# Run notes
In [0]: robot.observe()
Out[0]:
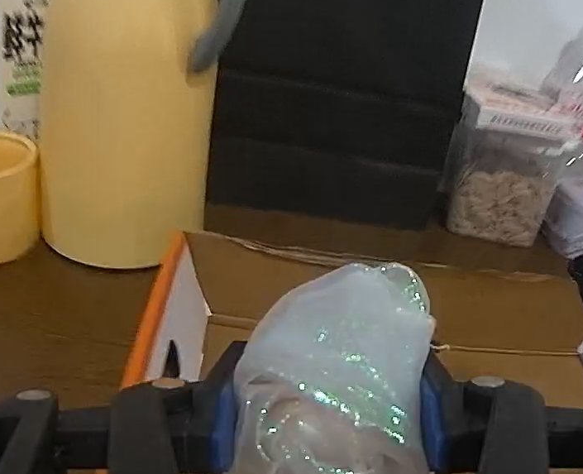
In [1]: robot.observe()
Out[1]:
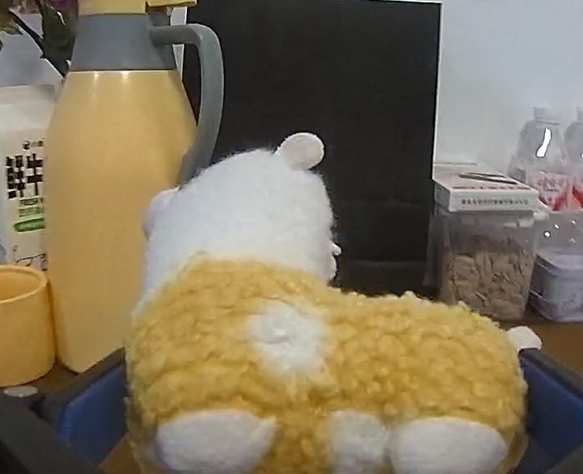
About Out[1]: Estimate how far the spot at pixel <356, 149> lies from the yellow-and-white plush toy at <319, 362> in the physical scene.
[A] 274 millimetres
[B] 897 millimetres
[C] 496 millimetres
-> C
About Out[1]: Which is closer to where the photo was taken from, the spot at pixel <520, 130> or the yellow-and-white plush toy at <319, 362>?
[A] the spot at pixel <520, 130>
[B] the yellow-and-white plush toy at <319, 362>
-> B
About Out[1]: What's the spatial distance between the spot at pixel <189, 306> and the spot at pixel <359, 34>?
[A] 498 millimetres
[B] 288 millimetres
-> A
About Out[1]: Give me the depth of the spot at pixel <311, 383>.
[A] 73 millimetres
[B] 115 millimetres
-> B
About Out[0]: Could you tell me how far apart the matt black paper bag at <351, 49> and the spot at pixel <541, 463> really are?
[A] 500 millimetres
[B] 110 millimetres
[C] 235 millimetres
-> A
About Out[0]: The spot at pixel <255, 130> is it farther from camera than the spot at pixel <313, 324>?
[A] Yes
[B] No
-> A
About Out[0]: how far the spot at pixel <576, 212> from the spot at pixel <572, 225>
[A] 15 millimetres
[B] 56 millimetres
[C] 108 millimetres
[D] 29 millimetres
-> A
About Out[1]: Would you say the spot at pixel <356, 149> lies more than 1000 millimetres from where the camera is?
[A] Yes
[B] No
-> B
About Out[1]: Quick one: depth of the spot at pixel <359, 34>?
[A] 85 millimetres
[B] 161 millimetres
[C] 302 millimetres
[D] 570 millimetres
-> D
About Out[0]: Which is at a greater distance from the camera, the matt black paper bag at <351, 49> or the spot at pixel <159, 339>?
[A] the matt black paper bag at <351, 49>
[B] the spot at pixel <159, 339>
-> A
